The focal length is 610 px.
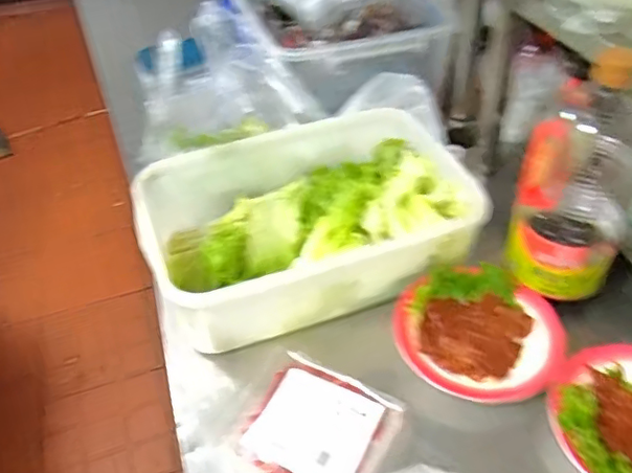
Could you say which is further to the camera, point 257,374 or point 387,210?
point 387,210

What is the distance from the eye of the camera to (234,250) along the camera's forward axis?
2.309 ft

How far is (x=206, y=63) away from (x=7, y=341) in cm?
106.6

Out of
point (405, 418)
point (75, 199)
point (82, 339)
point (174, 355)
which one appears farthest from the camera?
point (75, 199)

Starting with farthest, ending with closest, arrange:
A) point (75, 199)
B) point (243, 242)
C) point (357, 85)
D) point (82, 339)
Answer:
point (75, 199) > point (82, 339) > point (357, 85) > point (243, 242)

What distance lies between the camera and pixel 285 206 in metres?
0.768

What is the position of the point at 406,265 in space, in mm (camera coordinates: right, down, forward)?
(96, 31, 644)

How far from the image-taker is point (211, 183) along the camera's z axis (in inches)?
29.98

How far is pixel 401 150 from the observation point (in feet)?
2.576

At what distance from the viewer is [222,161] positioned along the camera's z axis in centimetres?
74.9

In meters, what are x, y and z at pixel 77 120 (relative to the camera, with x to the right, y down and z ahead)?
(-0.842, -0.410, 2.161)

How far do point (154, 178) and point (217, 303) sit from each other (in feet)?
0.711

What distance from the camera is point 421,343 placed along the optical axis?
0.624 metres

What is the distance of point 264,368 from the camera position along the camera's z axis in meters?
0.617

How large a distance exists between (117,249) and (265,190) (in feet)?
3.607

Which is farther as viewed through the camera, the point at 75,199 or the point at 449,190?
the point at 75,199

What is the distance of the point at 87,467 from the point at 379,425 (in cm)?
97.8

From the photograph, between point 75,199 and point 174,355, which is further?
point 75,199

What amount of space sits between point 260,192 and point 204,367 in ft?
0.838

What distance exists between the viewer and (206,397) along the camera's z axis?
0.607 meters

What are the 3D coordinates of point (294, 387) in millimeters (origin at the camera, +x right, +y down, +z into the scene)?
(-21, 149, 599)

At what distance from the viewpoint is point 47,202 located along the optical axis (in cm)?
198.1

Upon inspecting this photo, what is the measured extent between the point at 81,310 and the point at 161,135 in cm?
99.4
